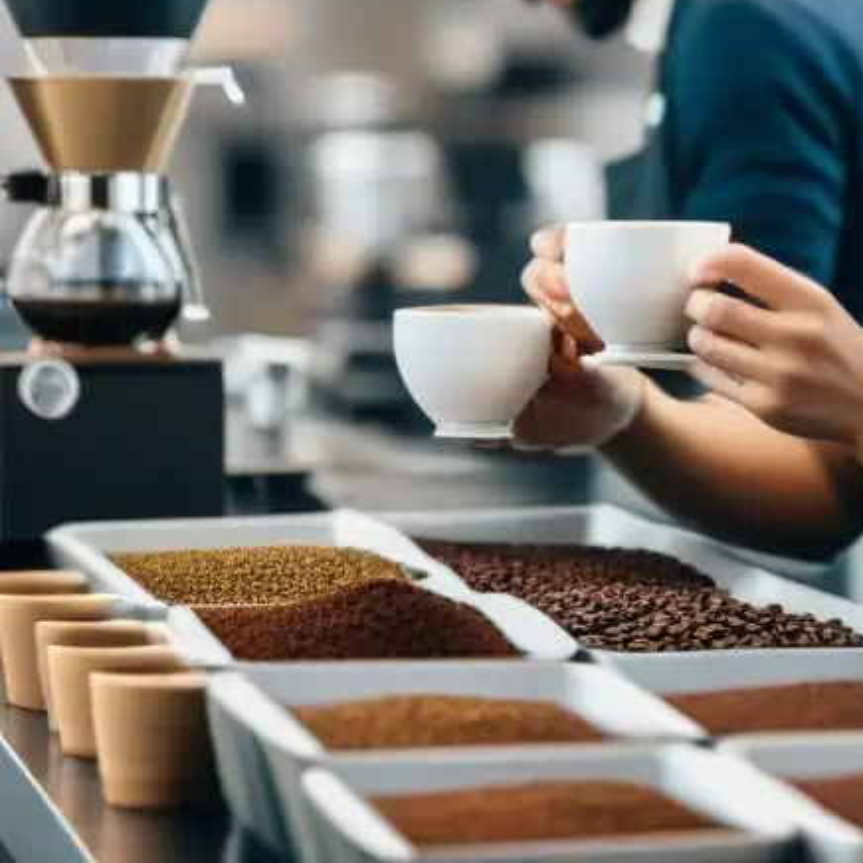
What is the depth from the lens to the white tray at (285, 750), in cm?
193.5
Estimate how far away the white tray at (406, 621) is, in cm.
211.1
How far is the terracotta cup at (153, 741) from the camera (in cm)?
199.0
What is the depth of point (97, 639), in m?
2.14
